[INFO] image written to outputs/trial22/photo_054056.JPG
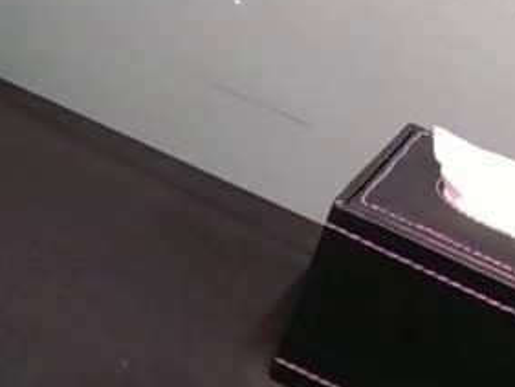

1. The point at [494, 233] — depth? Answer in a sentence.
From the lens, the point at [494, 233] is about 29.3 cm away.
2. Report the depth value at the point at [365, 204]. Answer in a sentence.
The range from the camera to the point at [365, 204] is 28.7 cm.
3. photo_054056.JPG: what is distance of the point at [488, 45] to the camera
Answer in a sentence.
The point at [488, 45] appears at a camera distance of 61.9 cm.
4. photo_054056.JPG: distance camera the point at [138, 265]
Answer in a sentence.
Measured from the camera, the point at [138, 265] is 37.5 cm away.
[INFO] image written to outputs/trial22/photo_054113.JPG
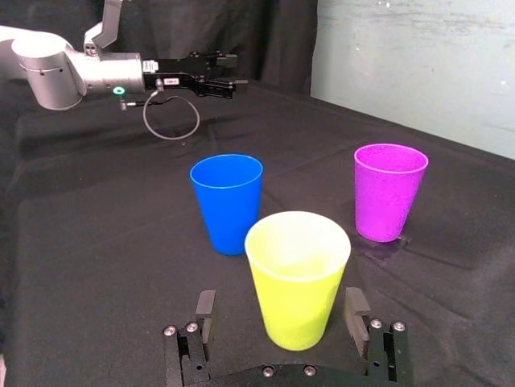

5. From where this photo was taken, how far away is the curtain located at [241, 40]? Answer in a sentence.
Seen from the camera, the curtain located at [241, 40] lies at a depth of 90.9 cm.
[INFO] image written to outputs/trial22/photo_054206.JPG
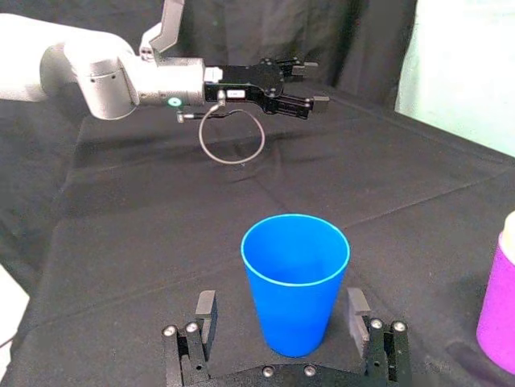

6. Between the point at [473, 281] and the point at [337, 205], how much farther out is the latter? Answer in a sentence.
From the viewpoint, the point at [337, 205] is farther than the point at [473, 281] by approximately 10.2 cm.
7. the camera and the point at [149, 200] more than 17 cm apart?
Yes
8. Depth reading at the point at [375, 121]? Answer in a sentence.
Seen from the camera, the point at [375, 121] lies at a depth of 58.8 cm.
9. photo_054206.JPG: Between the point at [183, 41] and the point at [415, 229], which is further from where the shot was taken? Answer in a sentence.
Out of the point at [415, 229] and the point at [183, 41], the one further from the camera is the point at [183, 41].
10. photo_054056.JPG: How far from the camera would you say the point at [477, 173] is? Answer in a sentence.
Along the camera's viewing axis, the point at [477, 173] is 31.2 cm out.
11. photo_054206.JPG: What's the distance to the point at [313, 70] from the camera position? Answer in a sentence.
From the lens, the point at [313, 70] is about 42.5 cm away.
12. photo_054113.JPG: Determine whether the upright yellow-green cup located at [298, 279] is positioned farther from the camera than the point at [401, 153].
No
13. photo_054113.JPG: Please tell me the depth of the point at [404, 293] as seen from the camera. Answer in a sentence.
The point at [404, 293] is at a depth of 25.8 cm.
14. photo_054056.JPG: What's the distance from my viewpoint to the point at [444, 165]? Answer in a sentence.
The depth of the point at [444, 165] is 31.5 cm.
